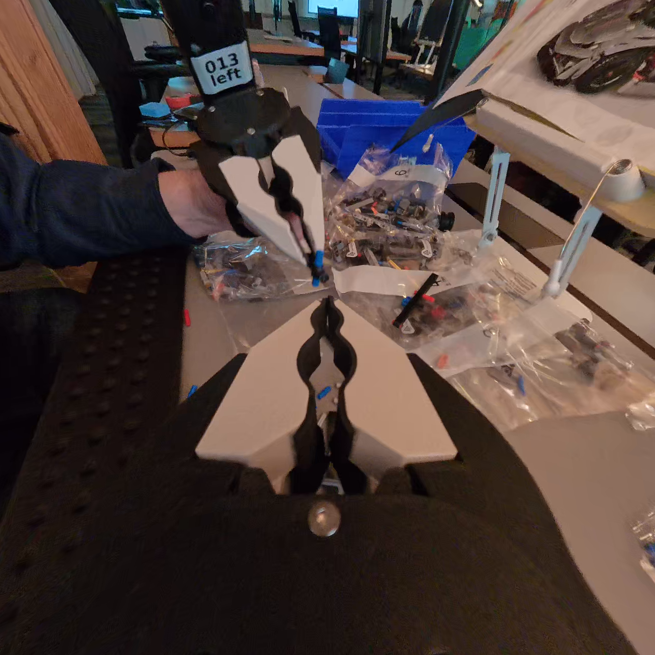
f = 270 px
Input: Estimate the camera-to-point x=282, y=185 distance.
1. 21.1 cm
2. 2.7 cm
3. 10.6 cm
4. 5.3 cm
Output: 1. 21.1 cm
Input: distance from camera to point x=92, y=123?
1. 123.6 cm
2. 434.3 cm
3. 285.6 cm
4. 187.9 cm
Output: 3. 285.6 cm
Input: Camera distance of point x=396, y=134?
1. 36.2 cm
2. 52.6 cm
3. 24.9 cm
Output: 2. 52.6 cm
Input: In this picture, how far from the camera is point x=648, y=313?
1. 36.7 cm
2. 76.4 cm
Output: 1. 36.7 cm
